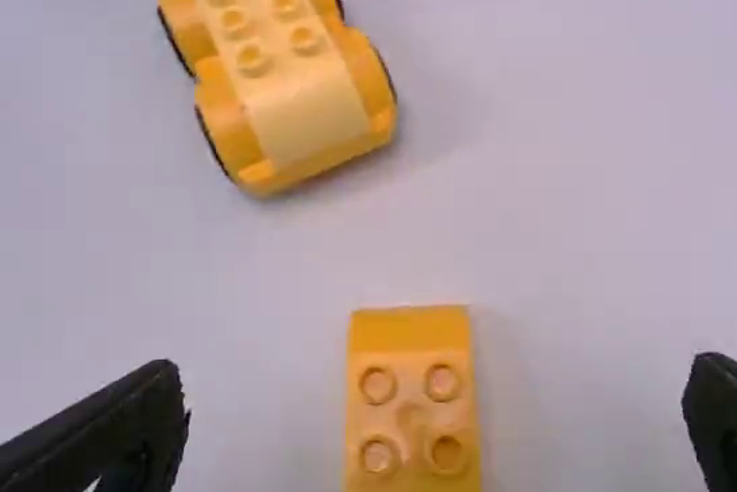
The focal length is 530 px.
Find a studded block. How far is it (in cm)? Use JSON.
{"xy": [412, 410], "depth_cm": 12.3}
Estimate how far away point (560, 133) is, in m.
0.189
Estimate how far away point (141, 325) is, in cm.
15.8
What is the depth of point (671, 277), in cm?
16.3
